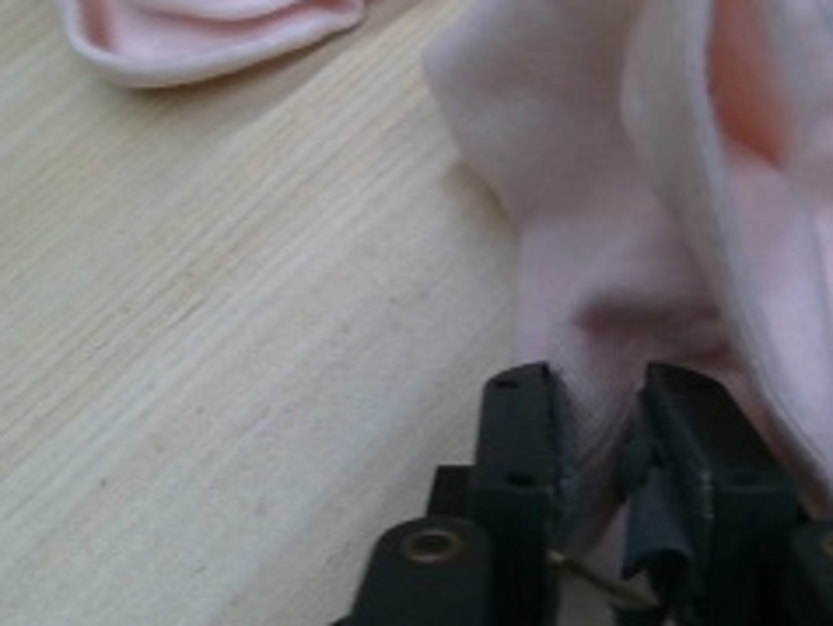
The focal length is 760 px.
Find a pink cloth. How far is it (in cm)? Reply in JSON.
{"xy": [169, 29], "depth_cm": 12.6}
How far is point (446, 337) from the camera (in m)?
0.12
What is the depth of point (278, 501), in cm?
11.3
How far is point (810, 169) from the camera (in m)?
0.10
